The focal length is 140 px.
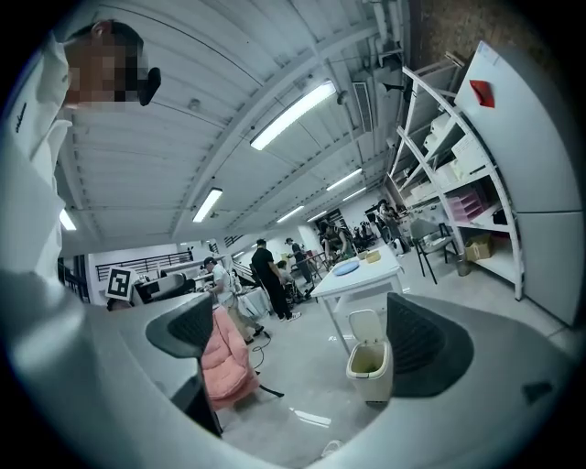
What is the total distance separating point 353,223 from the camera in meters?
4.836

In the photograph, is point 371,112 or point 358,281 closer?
point 358,281

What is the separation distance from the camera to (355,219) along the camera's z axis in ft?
15.716

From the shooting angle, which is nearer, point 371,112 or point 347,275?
point 347,275

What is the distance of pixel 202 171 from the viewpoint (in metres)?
1.881

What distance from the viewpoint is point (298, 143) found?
2438 mm

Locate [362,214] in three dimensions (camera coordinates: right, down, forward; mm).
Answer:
(2372, -490, 4673)

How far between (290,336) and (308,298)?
144.6cm

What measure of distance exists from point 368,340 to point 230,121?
264.1 centimetres

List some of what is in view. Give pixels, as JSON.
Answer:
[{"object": "bin", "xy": [371, 365]}]

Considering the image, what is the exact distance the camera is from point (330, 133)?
241.6 centimetres

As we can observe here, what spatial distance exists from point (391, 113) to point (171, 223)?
18.099 ft

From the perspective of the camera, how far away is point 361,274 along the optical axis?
89.2 cm

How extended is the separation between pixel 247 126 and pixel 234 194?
6.060 feet

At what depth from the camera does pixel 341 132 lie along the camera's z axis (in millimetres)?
2483

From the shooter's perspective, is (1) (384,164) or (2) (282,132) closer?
(2) (282,132)

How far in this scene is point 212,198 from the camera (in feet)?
7.593

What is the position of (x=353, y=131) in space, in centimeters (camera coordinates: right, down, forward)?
(124.5, -208.1, 249.4)
